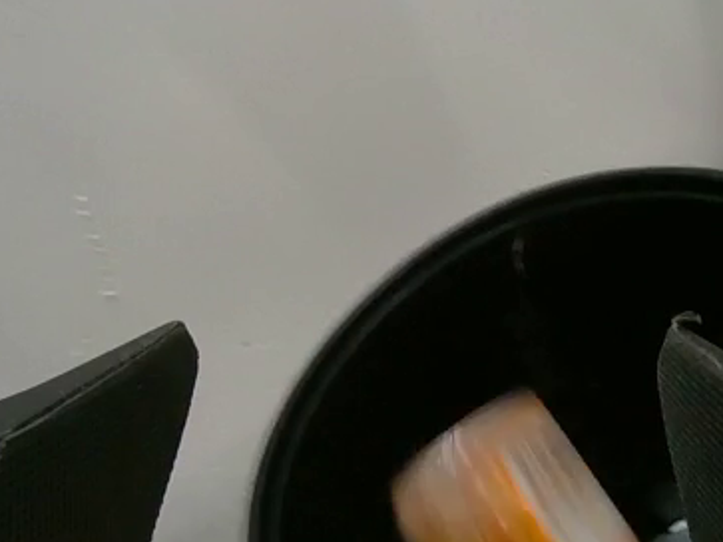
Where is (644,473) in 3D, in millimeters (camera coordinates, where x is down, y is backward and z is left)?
(110, -411, -154)

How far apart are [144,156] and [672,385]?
1.413ft

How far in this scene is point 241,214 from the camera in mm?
549

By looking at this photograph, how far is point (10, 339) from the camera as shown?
0.558m

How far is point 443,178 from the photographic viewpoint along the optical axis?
57.1 cm

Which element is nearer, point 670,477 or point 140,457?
point 140,457

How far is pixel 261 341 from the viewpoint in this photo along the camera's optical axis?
609mm

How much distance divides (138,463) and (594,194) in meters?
0.250

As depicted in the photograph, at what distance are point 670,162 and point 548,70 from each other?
14.6 cm

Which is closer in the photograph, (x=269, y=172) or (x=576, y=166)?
(x=269, y=172)

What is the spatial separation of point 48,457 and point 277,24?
0.421 meters

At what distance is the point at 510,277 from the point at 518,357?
0.043 metres

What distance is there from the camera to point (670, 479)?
41.0 centimetres

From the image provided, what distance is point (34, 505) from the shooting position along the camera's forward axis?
4.05 inches

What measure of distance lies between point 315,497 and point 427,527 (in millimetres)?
76

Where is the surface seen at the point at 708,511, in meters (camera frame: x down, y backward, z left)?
(0.038, -0.118, -0.055)

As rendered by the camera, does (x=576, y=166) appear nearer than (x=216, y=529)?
Yes

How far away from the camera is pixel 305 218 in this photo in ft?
1.846

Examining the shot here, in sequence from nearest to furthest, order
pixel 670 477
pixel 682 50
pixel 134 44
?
pixel 670 477 < pixel 134 44 < pixel 682 50

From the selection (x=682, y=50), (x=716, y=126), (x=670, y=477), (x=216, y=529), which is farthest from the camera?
(x=216, y=529)

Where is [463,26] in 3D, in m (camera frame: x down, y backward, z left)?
(-0.163, -0.515, -0.068)

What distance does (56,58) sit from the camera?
0.470 m

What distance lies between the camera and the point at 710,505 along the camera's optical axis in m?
0.117
